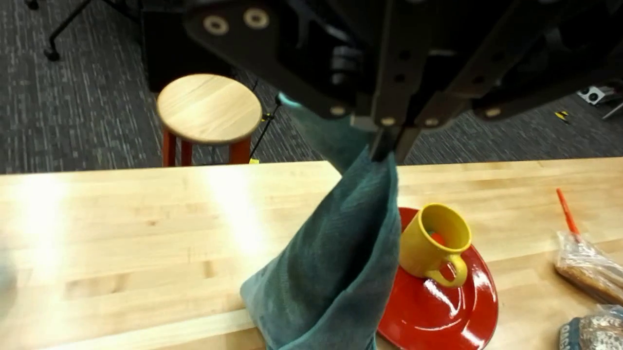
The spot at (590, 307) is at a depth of 52.9 cm.
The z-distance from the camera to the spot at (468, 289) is 47.9 cm.
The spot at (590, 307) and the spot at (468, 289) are 21.2 cm apart.
